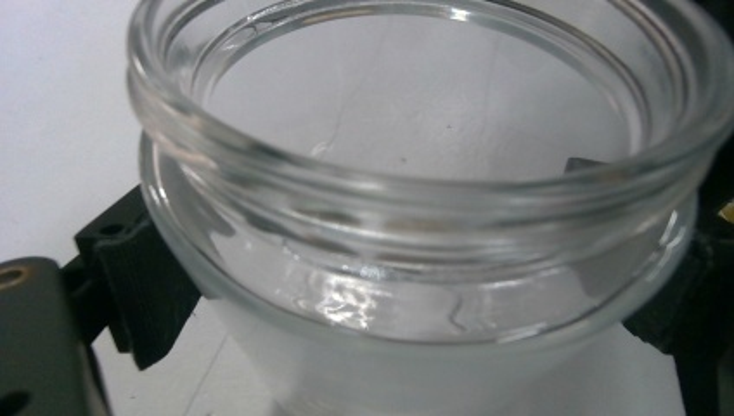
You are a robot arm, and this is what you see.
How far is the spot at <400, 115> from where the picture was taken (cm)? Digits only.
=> 25.7
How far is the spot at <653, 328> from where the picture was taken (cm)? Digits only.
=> 7.6
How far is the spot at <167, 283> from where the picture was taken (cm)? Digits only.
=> 7.8
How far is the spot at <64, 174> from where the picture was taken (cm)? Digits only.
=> 19.7
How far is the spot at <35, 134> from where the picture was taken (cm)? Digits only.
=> 20.9
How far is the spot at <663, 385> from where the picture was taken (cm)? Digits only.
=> 17.1
